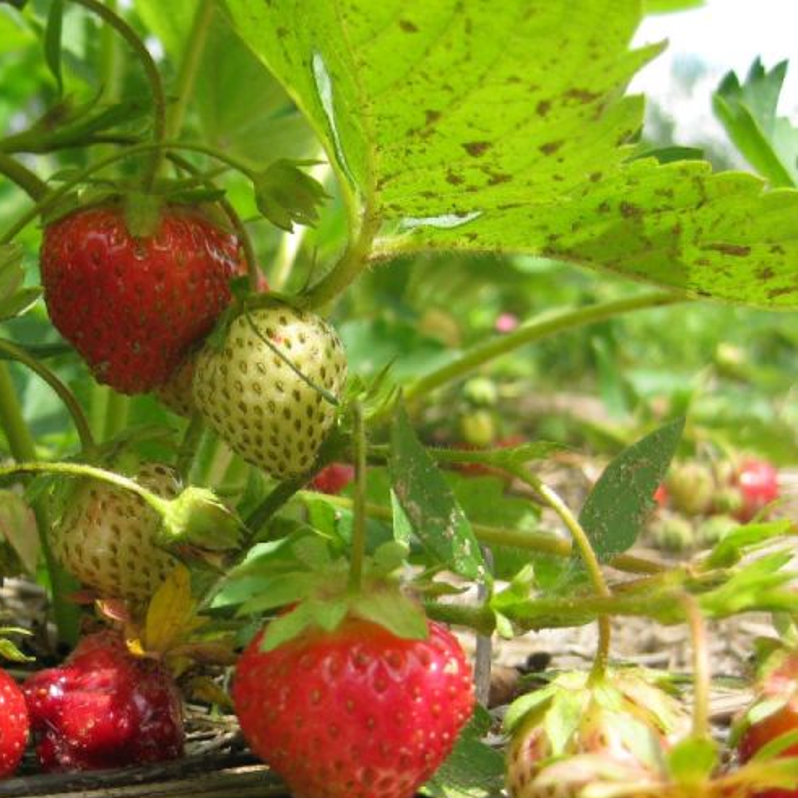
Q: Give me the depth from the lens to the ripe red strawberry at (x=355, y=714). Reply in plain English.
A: The camera is 30.5 cm from the ripe red strawberry at (x=355, y=714).
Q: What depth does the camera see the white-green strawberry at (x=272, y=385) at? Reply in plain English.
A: The depth is 32.9 cm.
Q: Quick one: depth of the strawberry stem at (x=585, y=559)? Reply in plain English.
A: Approximately 32.4 cm.
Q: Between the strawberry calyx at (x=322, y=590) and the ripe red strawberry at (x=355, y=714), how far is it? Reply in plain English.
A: About 1.8 cm.
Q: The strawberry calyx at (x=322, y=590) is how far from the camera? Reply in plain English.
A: I'd say 31.2 cm.
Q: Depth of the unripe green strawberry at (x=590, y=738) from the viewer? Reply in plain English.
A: 31.3 cm or so.
